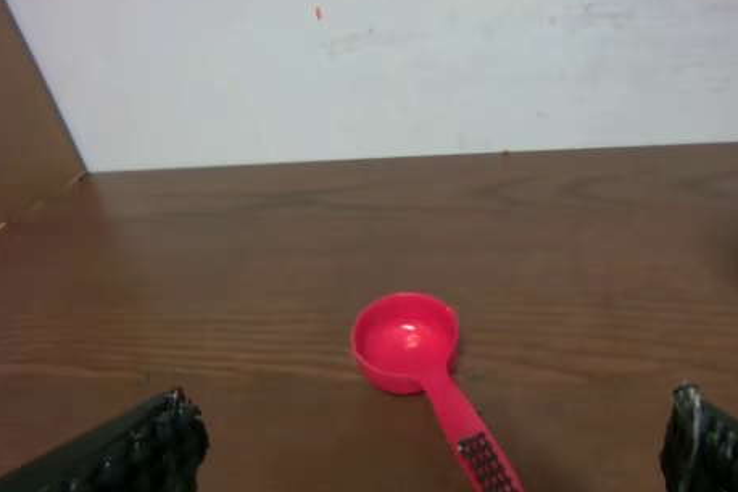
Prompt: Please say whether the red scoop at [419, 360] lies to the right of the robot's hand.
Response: No.

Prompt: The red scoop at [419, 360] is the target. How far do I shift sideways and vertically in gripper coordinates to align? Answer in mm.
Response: Shift 11 millimetres left and 142 millimetres down.

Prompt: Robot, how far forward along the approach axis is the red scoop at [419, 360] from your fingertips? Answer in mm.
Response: I'd say 196 millimetres.

